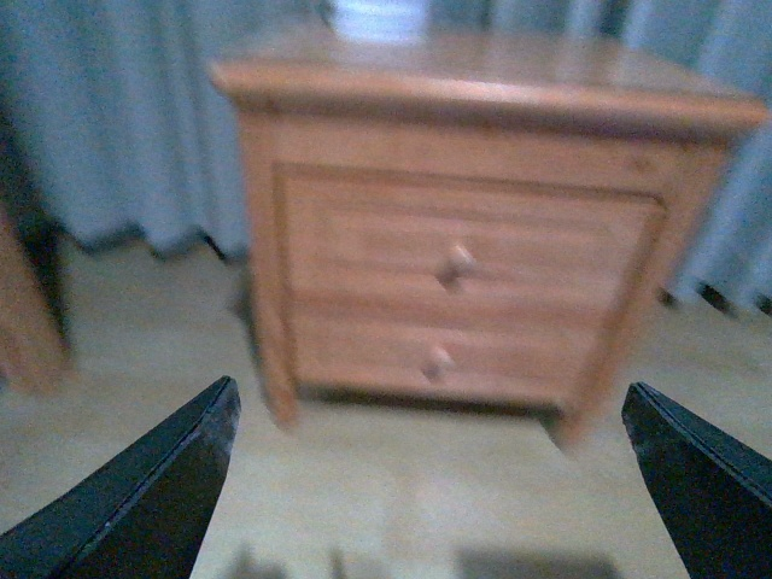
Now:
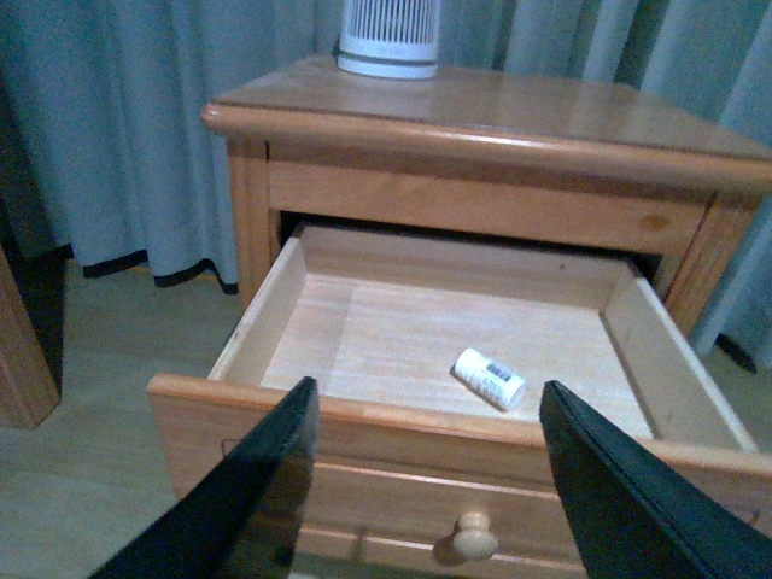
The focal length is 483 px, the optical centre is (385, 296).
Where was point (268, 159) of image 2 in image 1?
[272, 117]
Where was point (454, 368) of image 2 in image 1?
moved
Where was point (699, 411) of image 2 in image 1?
moved
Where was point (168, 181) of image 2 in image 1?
[160, 151]
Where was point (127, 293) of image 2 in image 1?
[125, 266]
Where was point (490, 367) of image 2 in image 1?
moved
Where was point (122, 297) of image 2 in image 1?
[120, 269]
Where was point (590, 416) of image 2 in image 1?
on the gripper
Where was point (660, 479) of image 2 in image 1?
on the gripper
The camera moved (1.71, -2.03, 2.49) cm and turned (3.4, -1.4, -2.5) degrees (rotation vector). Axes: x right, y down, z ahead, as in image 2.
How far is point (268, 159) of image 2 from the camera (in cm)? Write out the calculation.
In image 1: (272, 117)
Lens distortion: small
With the camera's turn undone = (272, 117) rotated by (-3.4, 1.4, 2.5) degrees = (294, 145)
Parallax in x = 294 - 268 = 26 px
Pixels from centre = 294 - 385 = -91 px
Depth = (focal length × move right - pixels from centre × move ahead) / parallax = (483 × 1.71 - (-91) × 2.49) / 26 = (825.93 - (-226.59)) / 26 = 1052.52 / 26 = 40.5 cm
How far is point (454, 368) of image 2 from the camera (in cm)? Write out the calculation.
In image 1: it moved, so can't triangulate
Depth ≈ 39.6 cm
